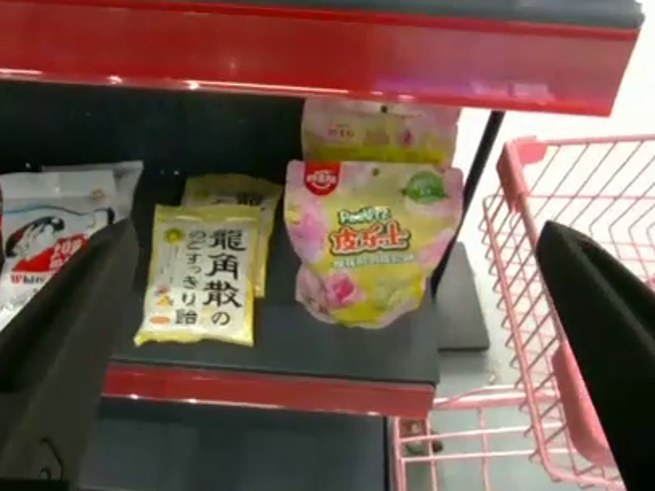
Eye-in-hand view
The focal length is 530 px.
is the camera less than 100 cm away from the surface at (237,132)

yep

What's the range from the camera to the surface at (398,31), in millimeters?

~246 mm

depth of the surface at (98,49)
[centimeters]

~24.5 cm

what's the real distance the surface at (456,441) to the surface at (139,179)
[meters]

~0.757 m

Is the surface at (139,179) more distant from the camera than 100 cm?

nope

